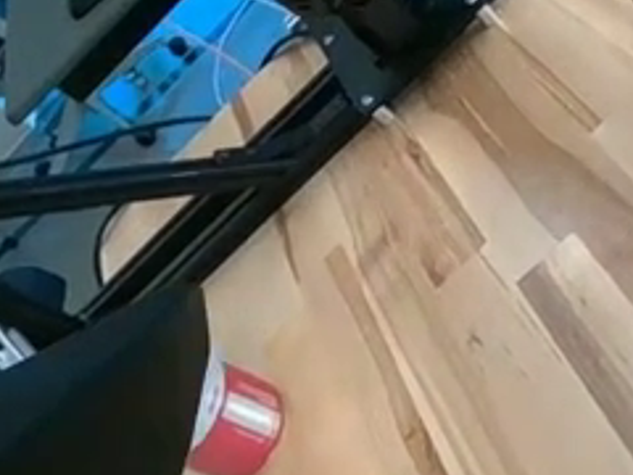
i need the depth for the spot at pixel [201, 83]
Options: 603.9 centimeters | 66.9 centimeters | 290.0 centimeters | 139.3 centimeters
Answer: 290.0 centimeters
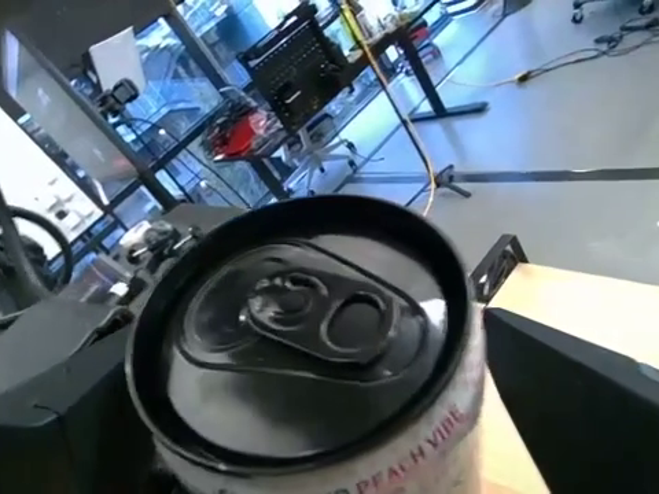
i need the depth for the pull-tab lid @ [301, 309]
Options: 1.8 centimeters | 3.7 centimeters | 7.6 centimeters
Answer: 7.6 centimeters
